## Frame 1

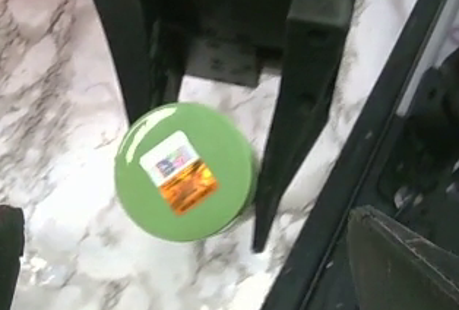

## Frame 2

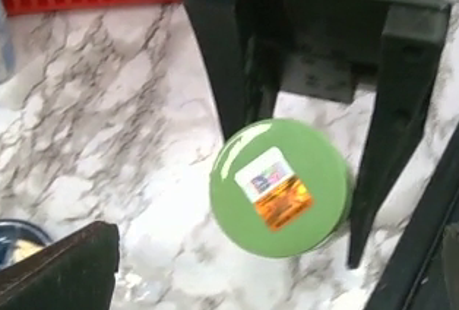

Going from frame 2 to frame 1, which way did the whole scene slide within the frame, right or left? Left.
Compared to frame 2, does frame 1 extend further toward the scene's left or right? Right.
